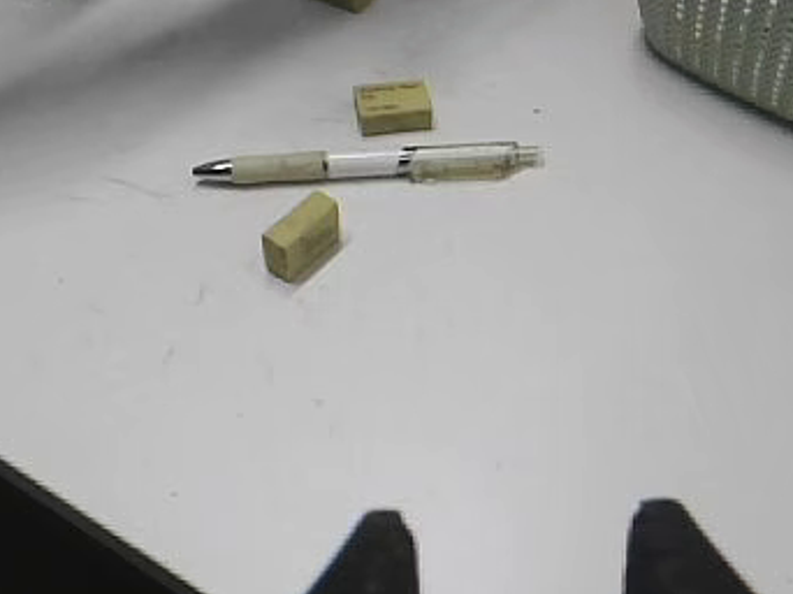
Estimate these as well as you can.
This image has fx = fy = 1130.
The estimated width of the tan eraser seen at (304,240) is 34 millimetres.
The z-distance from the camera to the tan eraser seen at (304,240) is 435 millimetres.
